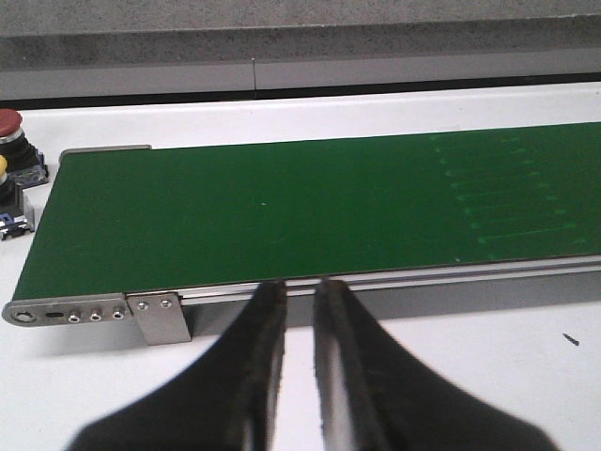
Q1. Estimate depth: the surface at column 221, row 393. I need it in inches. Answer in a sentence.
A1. The depth is 2.7 inches.

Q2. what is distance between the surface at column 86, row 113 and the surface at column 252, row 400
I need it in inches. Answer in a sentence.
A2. That's roughly 22.2 inches.

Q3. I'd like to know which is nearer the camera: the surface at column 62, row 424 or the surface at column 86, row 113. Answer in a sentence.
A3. Pretty sure it's the surface at column 62, row 424.

